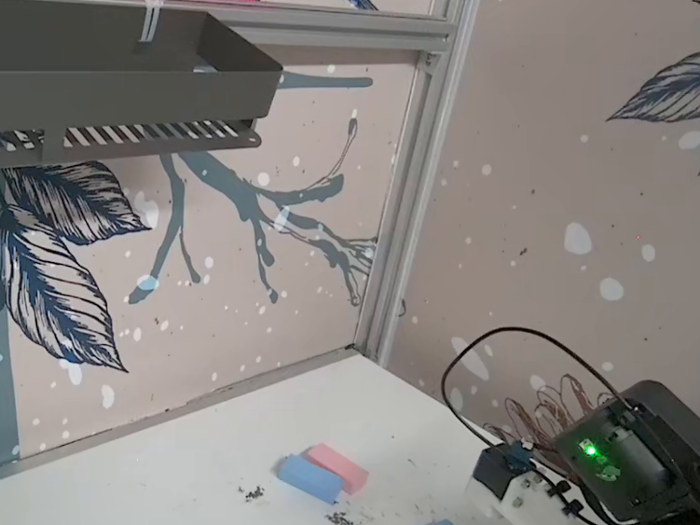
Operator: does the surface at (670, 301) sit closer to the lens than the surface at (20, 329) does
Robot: No.
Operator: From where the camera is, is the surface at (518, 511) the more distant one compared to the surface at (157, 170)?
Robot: No.
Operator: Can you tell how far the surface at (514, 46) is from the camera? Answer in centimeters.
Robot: 84.4cm.
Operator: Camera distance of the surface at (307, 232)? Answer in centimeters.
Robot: 86.0cm.
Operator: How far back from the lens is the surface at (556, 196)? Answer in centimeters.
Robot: 83.3cm.
